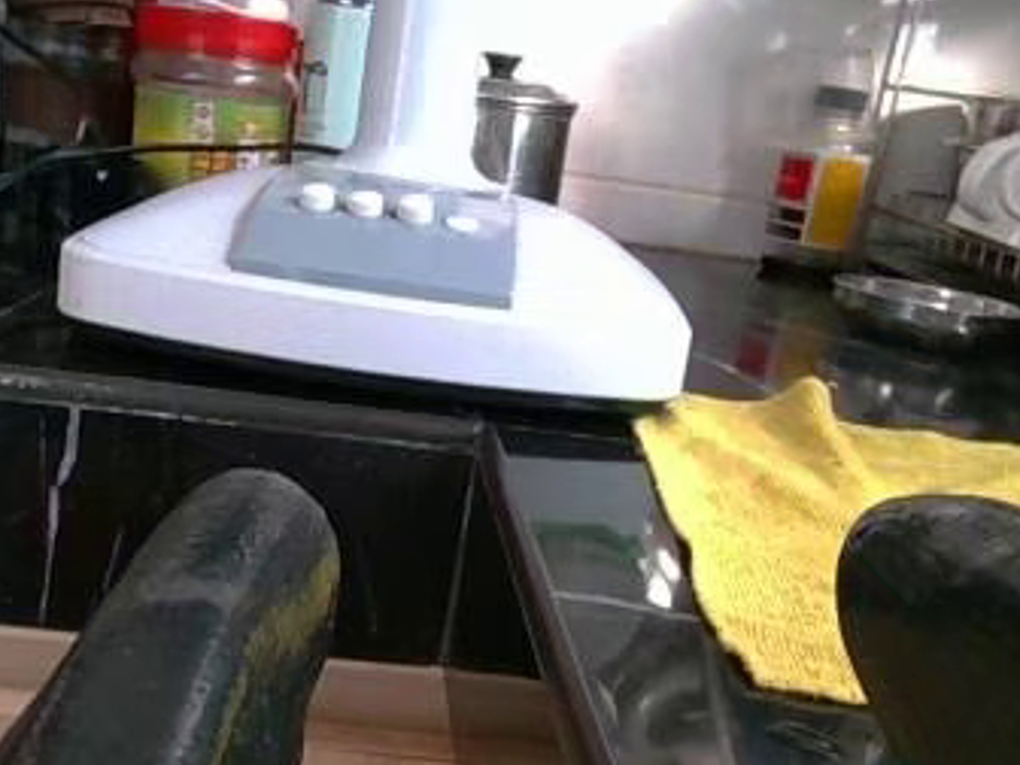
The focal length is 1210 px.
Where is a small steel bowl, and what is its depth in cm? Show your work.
Position in the image: (927, 314)
Opposite edges: (836, 297), (1008, 332)
Span in pixels = √((1008 − 836)² + (332 − 297)²) = 176 px
Actual span ≈ 10.1 cm
Distance = focal length × actual span / span in pixels = 1210 × 10.1 / 176 = 69.4 cm
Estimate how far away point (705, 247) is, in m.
0.993
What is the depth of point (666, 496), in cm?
38.9
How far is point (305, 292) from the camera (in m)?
0.460
